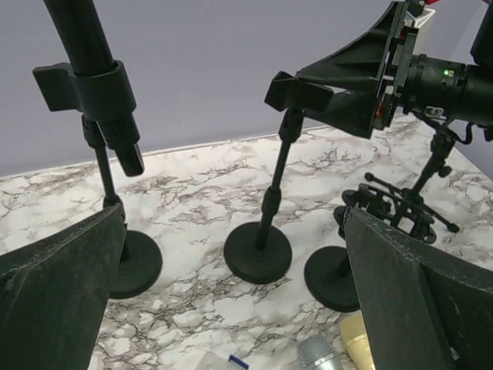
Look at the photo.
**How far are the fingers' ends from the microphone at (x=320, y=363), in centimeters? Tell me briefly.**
My estimate: 37.3 centimetres.

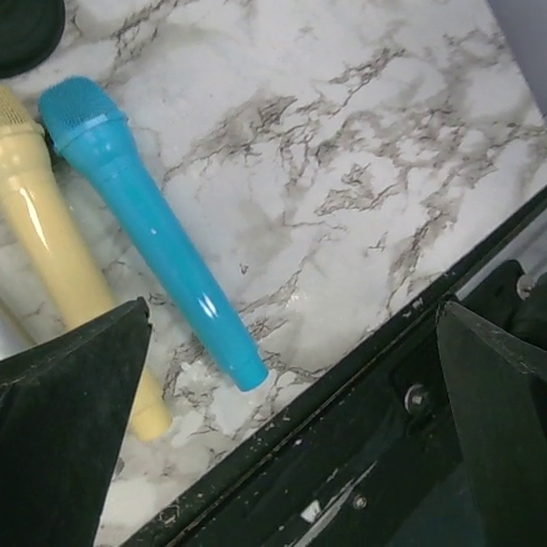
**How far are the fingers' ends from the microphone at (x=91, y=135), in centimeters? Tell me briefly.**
My estimate: 21.2 centimetres.

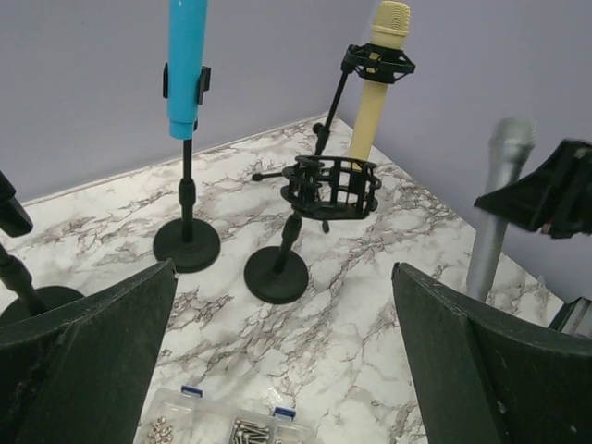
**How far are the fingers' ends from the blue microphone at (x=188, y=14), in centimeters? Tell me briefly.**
My estimate: 29.6 centimetres.

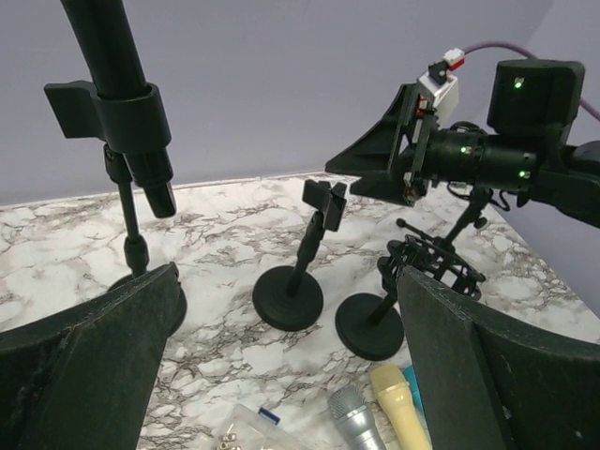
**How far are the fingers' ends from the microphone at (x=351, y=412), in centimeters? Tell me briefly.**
My estimate: 35.2 centimetres.

